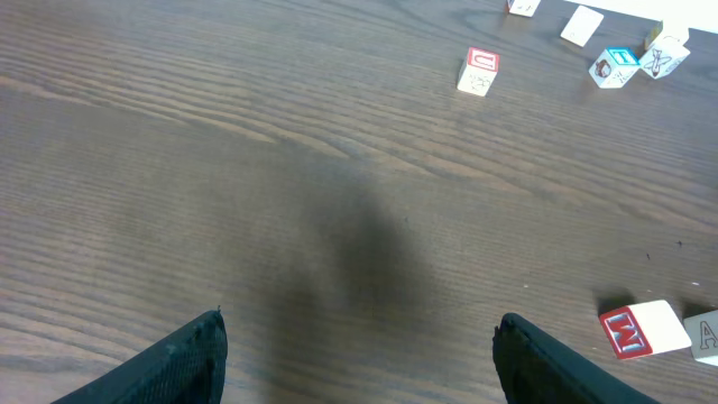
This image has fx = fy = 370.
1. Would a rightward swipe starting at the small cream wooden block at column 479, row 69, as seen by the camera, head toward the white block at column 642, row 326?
yes
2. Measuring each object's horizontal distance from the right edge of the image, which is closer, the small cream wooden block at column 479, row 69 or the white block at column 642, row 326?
the white block
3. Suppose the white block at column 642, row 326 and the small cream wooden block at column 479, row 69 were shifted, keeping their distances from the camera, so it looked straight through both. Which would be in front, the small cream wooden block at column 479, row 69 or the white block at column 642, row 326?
the white block
